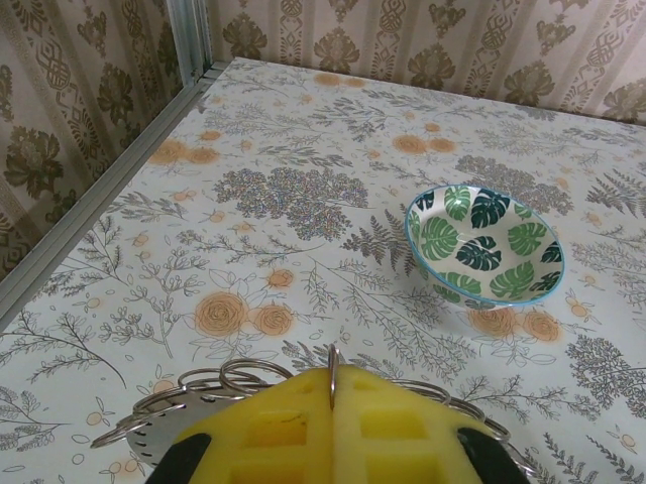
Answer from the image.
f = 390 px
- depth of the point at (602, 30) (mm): 499
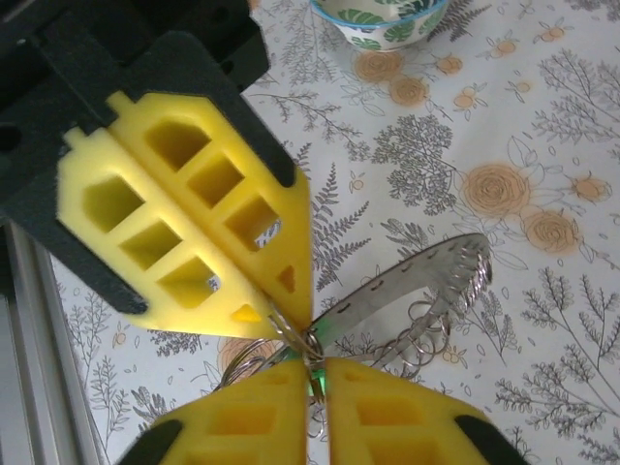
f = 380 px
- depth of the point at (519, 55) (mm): 286
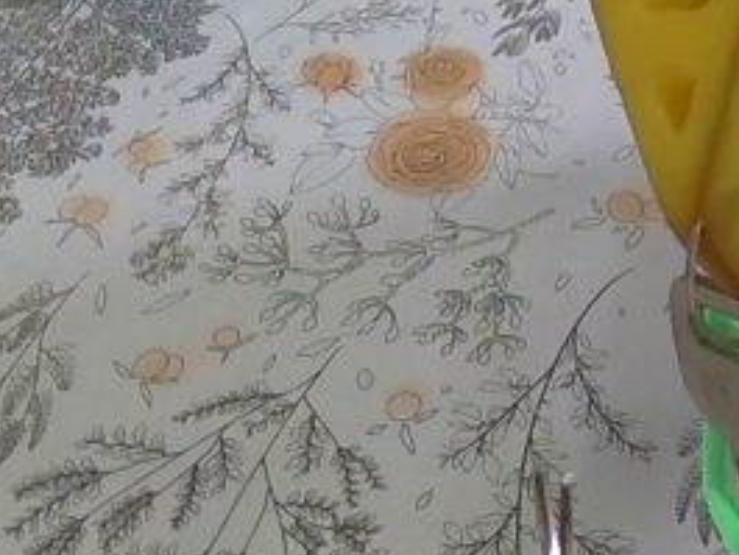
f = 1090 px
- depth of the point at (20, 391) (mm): 300
